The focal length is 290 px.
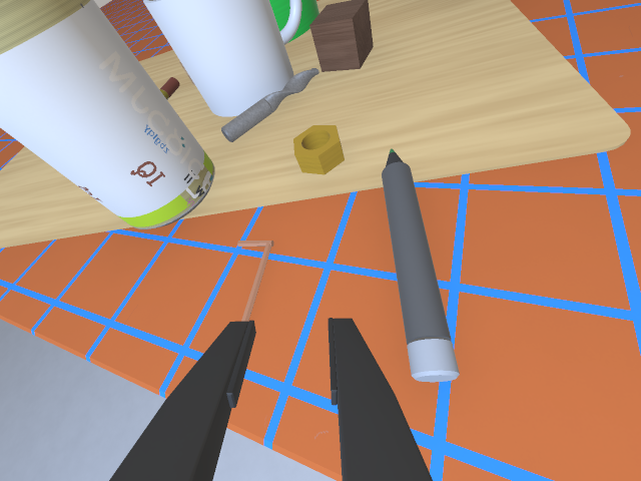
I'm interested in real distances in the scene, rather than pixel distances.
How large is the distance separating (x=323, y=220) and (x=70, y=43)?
12.1 cm

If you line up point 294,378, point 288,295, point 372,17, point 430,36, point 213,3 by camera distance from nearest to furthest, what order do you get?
point 294,378, point 288,295, point 213,3, point 430,36, point 372,17

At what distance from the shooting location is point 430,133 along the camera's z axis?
0.157m

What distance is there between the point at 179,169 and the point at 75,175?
0.150ft

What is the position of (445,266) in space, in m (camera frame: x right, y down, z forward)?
(0.050, 0.010, 0.114)

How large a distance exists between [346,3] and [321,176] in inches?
5.88

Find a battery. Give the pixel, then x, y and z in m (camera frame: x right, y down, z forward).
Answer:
[169,87], at (-0.152, -0.154, 0.288)

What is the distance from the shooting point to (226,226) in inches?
6.38

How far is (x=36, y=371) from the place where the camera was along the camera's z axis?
4.041 feet

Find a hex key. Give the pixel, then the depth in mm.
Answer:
(258,273), 134 mm

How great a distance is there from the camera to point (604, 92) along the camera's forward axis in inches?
5.58

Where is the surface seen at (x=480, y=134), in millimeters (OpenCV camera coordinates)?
(82, -54, 146)

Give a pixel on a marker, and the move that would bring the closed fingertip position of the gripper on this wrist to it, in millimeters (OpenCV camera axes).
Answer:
(417,279), offset (41, -11, 14)

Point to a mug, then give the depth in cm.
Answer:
(228, 48), 19.2 cm

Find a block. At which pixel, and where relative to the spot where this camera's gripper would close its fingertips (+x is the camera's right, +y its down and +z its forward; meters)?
(343,35), offset (0.024, -0.170, 0.120)

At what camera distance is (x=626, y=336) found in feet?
0.282

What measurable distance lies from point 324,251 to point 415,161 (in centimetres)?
6.7

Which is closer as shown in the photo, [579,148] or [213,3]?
[579,148]

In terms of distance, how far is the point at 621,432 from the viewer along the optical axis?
75mm

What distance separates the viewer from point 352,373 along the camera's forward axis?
2.50 inches

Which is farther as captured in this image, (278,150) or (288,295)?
(278,150)

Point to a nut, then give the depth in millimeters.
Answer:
(322, 155), 152 millimeters

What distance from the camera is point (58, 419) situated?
3.518 feet
